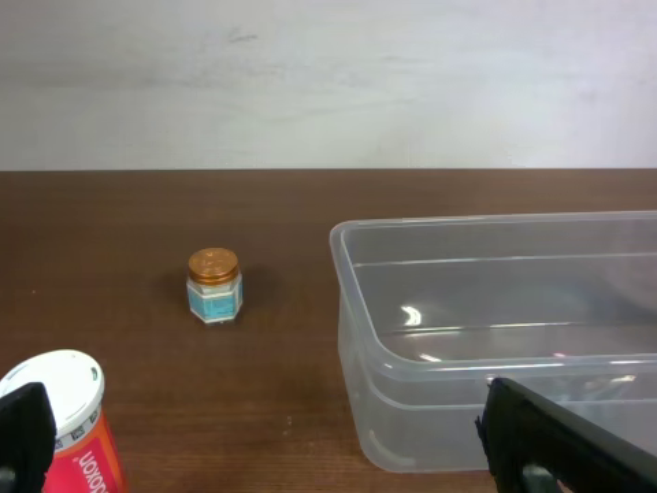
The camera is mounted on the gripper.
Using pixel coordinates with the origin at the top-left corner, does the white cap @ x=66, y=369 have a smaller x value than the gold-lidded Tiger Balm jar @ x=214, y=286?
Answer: yes
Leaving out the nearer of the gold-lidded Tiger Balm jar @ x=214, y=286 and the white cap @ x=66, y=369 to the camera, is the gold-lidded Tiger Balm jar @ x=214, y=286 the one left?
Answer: yes
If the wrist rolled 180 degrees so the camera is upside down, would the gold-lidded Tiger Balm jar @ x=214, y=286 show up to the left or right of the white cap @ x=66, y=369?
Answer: left
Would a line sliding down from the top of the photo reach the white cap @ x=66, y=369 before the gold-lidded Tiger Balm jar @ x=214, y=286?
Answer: no
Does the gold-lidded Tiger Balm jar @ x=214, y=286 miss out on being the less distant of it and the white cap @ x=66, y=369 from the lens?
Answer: yes
